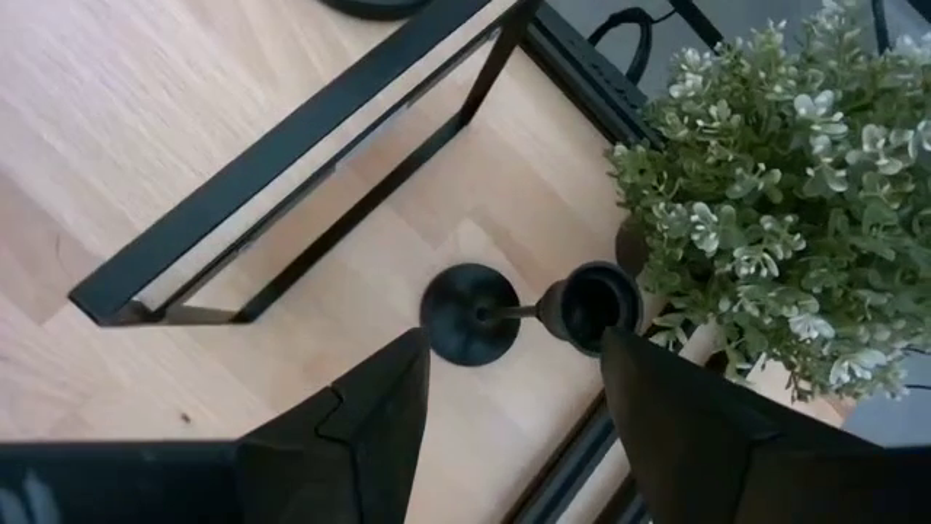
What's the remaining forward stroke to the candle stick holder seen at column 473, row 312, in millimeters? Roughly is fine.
Roughly 184 mm ahead of the tips.
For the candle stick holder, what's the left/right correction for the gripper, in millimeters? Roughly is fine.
That's 7 mm left.
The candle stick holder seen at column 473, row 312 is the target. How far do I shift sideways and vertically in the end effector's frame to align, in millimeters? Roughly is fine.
You'd move 7 mm left and 82 mm down.
